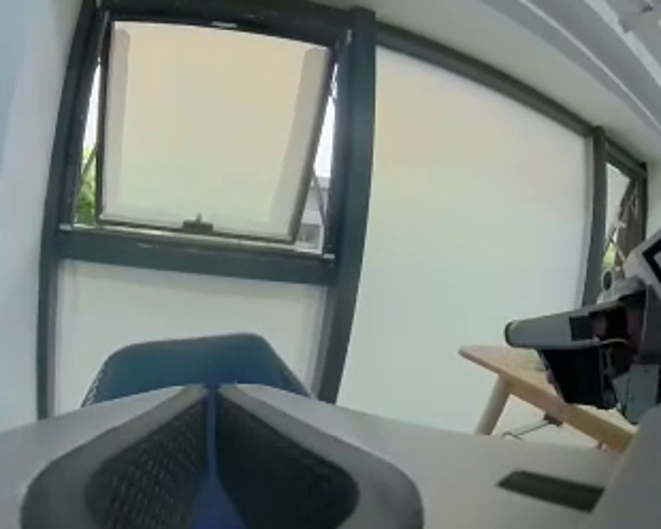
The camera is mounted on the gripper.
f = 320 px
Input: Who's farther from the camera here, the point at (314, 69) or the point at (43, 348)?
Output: point at (314, 69)
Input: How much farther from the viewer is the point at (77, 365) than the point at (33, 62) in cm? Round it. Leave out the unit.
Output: 34
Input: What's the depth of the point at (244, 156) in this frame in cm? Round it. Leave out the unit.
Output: 99
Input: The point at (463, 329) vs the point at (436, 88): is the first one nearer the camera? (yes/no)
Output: no
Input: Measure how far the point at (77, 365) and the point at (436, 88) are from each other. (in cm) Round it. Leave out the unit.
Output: 157
